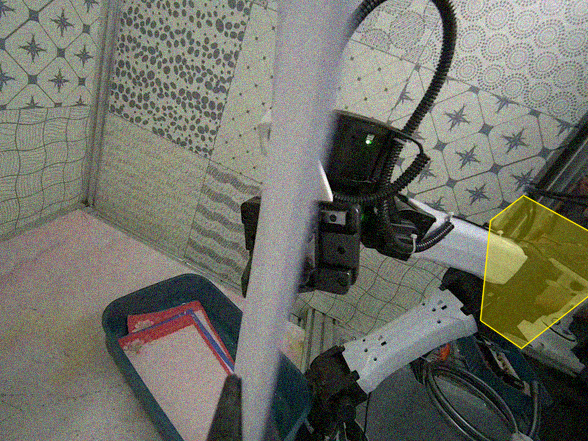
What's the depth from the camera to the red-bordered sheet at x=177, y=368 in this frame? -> 0.521 m
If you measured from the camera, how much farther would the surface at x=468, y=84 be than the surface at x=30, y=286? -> 0.131 m
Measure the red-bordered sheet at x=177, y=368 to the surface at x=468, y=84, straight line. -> 0.743 m
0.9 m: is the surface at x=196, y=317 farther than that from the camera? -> no
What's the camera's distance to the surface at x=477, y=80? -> 0.641 m
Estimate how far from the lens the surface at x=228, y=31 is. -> 0.655 m
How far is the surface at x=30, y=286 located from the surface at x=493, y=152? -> 0.956 m
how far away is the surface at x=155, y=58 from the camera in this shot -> 0.694 m
